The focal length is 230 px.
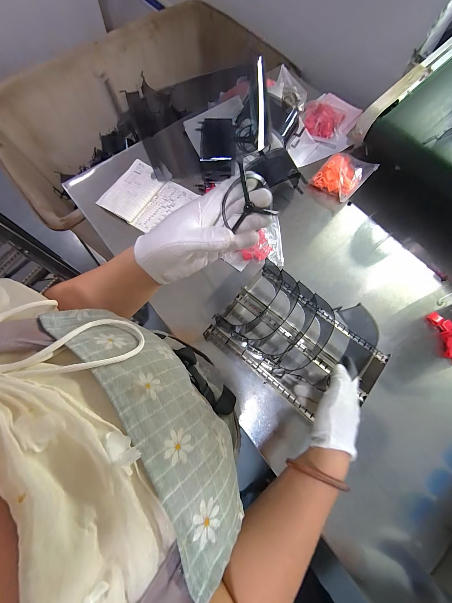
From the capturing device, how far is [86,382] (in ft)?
0.596

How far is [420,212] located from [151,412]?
34.59 inches

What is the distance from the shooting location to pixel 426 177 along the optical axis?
2.040 feet

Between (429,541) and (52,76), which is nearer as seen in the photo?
(429,541)

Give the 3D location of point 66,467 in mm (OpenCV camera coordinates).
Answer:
(-106, 110, 152)

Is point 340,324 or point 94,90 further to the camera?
point 94,90

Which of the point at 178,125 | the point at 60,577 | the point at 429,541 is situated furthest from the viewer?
the point at 178,125

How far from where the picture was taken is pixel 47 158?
45.59 inches

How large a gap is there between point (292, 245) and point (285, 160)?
0.237 m

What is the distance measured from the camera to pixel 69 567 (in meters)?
0.129

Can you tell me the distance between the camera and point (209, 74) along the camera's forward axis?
107.8cm

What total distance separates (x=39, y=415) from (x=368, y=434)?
133.2cm

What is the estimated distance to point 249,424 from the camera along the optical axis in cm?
46.6

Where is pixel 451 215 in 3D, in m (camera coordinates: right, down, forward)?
(0.613, -0.235, 0.628)

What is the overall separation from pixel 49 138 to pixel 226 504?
159.3 centimetres

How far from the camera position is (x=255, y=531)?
0.273 metres

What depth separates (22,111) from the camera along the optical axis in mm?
1012

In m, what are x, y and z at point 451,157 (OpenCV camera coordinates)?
(0.549, -0.349, 0.560)

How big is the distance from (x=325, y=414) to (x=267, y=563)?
169 mm

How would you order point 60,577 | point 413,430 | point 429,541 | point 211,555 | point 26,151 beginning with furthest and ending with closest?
1. point 26,151
2. point 413,430
3. point 429,541
4. point 211,555
5. point 60,577

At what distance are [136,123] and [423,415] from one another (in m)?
1.954

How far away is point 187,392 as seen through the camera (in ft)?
0.748

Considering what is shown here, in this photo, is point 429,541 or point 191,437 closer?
point 191,437
